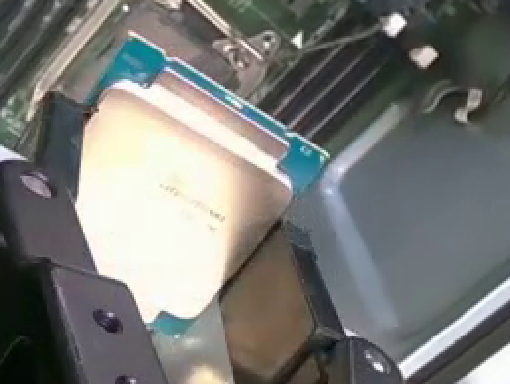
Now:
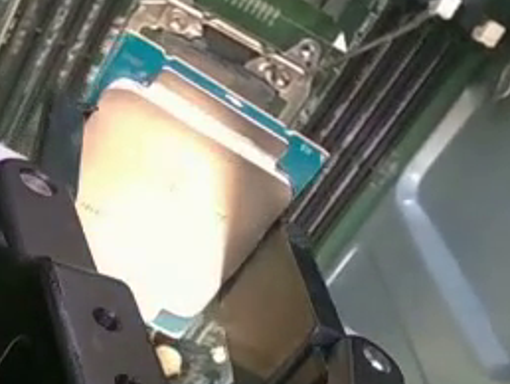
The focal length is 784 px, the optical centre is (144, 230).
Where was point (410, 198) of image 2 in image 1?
[332, 188]
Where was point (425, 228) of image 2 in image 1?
[343, 215]
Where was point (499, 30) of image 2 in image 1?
[432, 55]
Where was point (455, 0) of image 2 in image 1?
[401, 22]
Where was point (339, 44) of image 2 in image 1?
[296, 40]
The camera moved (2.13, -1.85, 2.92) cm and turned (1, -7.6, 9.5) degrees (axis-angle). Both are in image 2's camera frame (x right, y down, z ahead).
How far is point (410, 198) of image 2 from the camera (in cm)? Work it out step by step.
Match in image 1: (332, 188)
Lens distortion: small
Without the rotation = (332, 188) rotated by (-1, 7.6, -9.5) degrees = (437, 160)
Parallax in y = 160 - 198 = -38 px
Pixels from centre = 160 - 230 = -70 px
Depth = (focal length * move down - pixels from centre * move ahead) / parallax = (784 * (-1.85) - (-70) * 2.92) / (-38) = (-1450.4 - (-204.4)) / (-38) = -1246 / (-38) = 32.8 cm
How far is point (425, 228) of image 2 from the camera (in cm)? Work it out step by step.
Match in image 1: (343, 215)
Lens distortion: small
Without the rotation = (343, 215) rotated by (-1, 7.6, -9.5) degrees = (453, 185)
Parallax in y = 185 - 228 = -43 px
Pixels from centre = 185 - 230 = -45 px
Depth = (focal length * move down - pixels from centre * move ahead) / parallax = (784 * (-1.85) - (-45) * 2.92) / (-43) = (-1450.4 - (-131.4)) / (-43) = -1319 / (-43) = 30.7 cm
